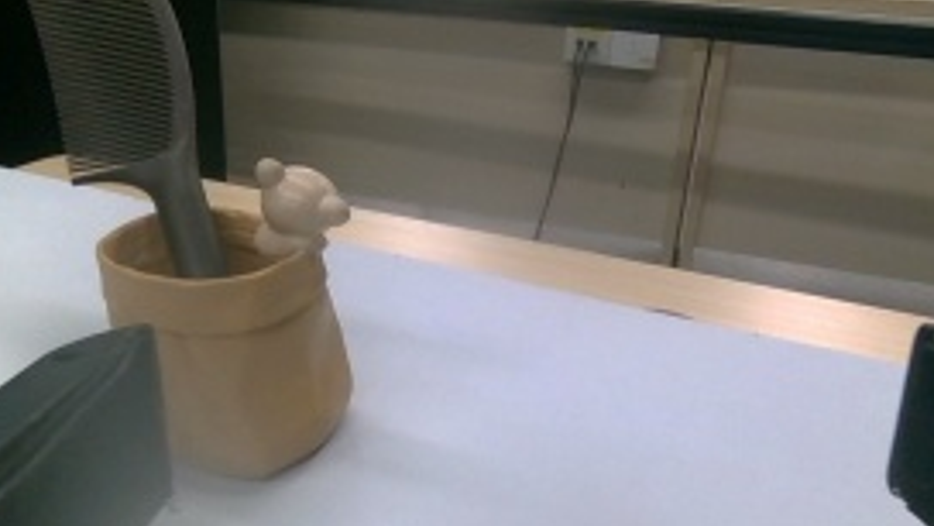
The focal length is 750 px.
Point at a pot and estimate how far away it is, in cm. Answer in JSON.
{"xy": [231, 342], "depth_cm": 24.2}
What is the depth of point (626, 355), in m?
0.346
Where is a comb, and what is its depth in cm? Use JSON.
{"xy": [118, 77], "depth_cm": 28.4}
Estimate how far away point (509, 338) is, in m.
0.358
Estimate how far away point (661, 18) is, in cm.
101.2
